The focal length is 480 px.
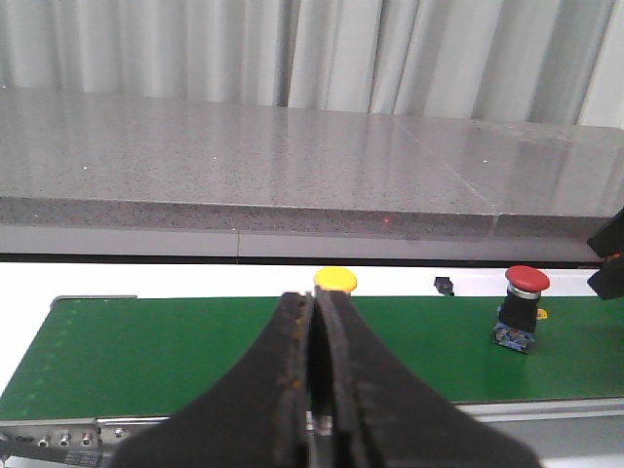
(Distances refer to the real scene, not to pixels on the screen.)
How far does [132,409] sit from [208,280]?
288mm

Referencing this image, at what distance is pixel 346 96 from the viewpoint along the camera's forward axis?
48.20 inches

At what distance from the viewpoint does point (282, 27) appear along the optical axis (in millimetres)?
1147

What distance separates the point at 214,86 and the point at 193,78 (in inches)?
2.23

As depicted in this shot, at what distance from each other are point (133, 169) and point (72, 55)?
1.942 ft

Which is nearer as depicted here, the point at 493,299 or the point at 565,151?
the point at 493,299

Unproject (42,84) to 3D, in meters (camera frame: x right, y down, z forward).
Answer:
(-0.652, -0.309, 1.161)

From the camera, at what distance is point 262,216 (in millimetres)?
659

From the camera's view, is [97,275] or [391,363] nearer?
[391,363]

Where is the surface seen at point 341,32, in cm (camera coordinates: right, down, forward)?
(6.9, -43.1, 115.0)

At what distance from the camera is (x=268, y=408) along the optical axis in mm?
66

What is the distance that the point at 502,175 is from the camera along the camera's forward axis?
871 mm

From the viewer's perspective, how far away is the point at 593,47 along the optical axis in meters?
1.25

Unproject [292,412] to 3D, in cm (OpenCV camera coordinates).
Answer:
(-0.3, 2.7, 6.5)

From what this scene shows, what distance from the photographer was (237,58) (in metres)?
1.18

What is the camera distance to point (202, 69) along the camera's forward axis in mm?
1179

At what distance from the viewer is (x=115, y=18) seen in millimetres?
1122

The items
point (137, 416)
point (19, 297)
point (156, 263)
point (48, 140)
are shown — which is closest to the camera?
point (137, 416)

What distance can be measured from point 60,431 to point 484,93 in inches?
48.86

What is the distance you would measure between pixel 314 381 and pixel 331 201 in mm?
585

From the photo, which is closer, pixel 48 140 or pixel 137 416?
pixel 137 416

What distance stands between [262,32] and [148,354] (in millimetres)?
912

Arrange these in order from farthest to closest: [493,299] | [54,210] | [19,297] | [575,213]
1. [575,213]
2. [54,210]
3. [19,297]
4. [493,299]
